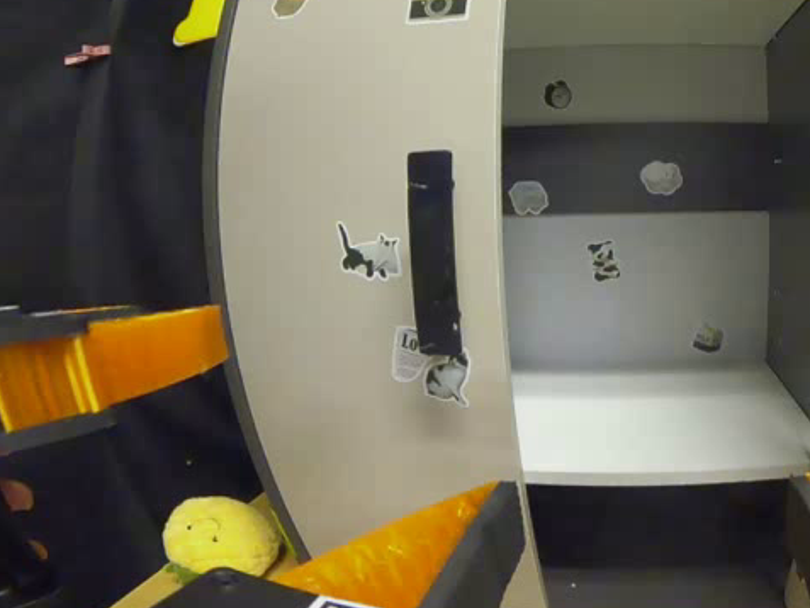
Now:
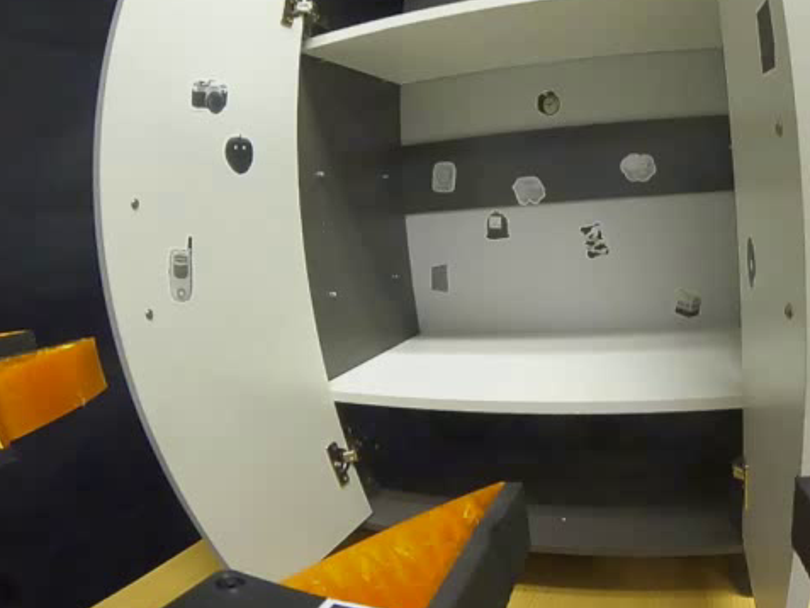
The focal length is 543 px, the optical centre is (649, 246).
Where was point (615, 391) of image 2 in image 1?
[645, 445]
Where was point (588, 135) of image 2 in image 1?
[602, 135]
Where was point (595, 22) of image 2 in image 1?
[638, 0]
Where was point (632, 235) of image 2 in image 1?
[649, 256]
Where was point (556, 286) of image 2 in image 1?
[555, 311]
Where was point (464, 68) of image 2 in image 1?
hidden
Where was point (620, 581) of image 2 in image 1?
out of view
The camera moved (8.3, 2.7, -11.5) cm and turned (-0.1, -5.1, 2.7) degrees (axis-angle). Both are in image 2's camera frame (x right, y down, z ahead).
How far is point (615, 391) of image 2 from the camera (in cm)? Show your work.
Match in image 1: (645, 445)
Lens distortion: too large to triangulate
Depth by eye ≈ 53.3 cm
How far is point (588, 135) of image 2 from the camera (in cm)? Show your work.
Match in image 1: (602, 135)
Lens distortion: too large to triangulate
Depth by eye ≈ 75.5 cm
